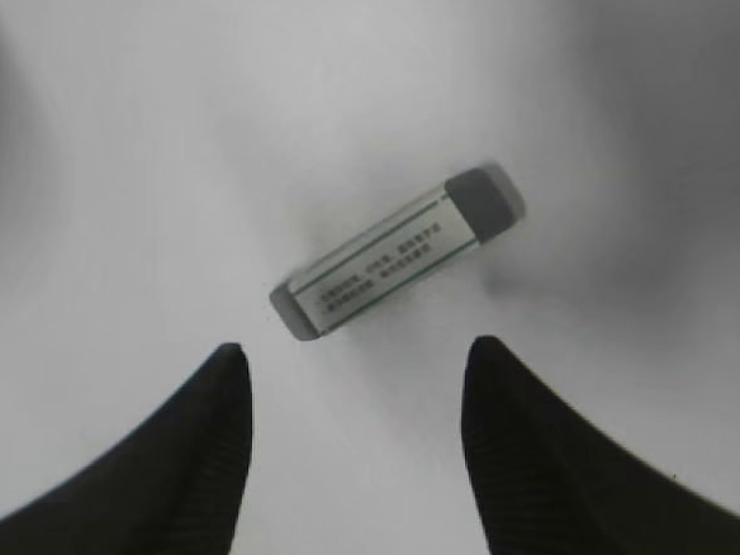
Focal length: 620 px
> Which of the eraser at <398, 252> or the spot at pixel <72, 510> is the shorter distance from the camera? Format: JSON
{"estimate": "spot at pixel <72, 510>"}
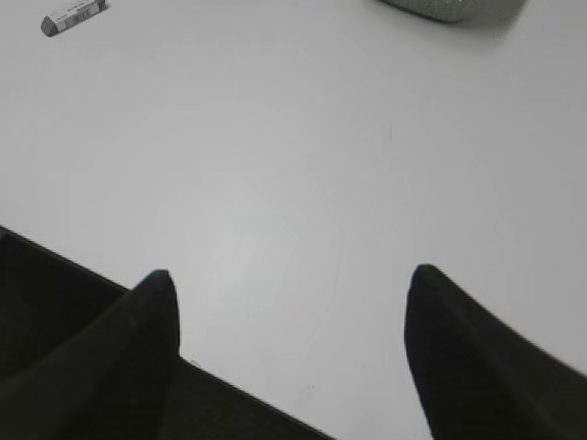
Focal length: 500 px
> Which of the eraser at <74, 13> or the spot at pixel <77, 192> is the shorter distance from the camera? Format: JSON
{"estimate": "spot at pixel <77, 192>"}
